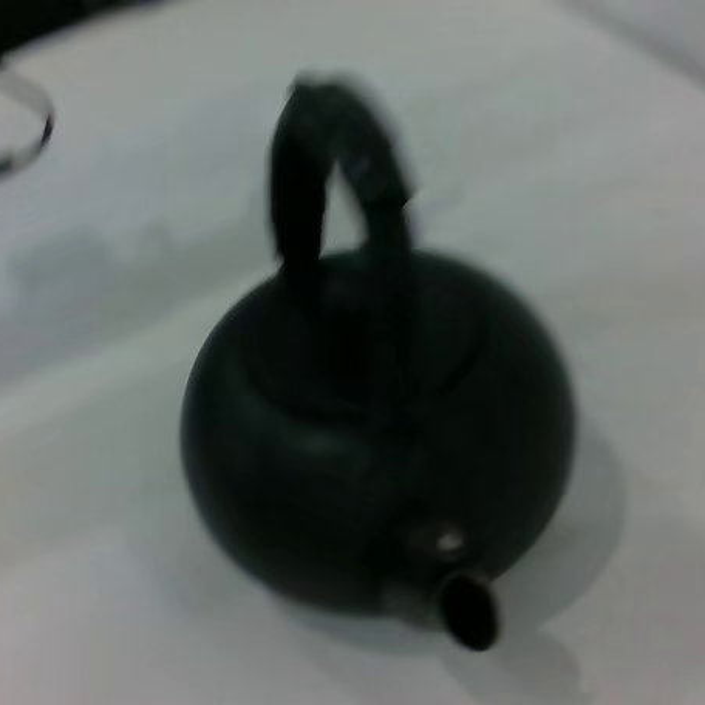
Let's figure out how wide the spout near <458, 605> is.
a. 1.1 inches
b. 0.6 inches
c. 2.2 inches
b
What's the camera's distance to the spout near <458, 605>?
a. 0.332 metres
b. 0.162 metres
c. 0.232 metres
c
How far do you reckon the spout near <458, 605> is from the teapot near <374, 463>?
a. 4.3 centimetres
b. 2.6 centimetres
a
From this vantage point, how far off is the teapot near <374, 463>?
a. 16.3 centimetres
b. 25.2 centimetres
b
